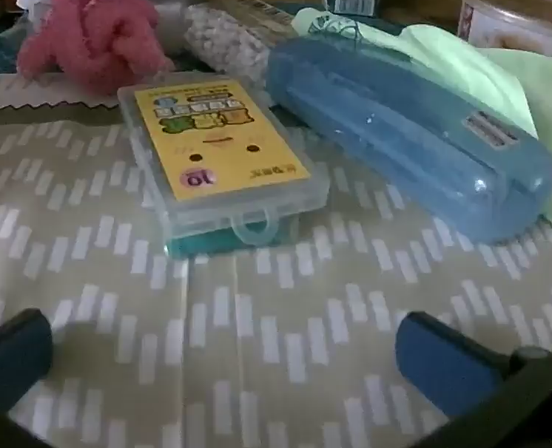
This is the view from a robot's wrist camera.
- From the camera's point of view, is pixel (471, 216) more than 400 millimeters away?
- Nope
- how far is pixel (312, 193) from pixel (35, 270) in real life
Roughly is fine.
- About 92 millimeters
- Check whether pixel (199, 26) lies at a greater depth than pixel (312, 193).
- Yep
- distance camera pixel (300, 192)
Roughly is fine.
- About 175 millimeters
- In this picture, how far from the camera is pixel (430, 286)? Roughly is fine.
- About 174 millimeters
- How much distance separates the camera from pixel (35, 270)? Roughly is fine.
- About 163 millimeters
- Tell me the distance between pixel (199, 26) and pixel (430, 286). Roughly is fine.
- About 185 millimeters
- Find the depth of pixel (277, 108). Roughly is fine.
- About 256 millimeters
